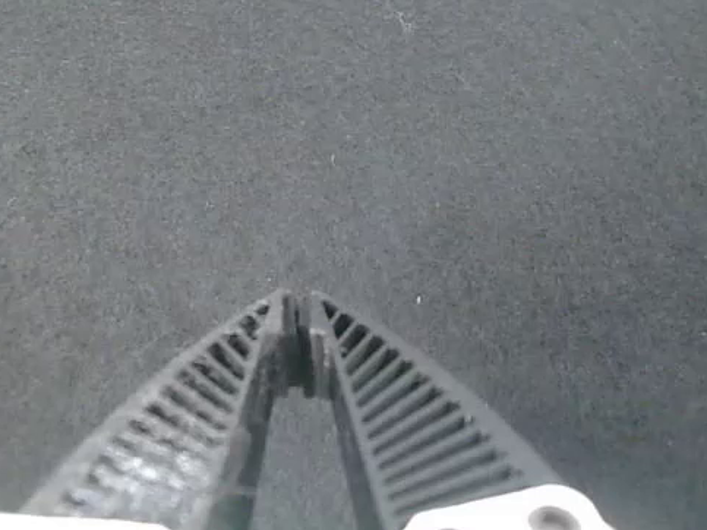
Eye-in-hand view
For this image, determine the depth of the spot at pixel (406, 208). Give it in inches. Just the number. 7.2
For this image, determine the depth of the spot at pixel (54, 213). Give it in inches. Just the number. 7.8
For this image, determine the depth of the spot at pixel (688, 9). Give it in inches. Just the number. 7.3
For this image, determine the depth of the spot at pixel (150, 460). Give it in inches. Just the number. 3.6
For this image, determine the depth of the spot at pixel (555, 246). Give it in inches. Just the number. 6.8
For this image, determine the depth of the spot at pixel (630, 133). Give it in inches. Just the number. 7.1
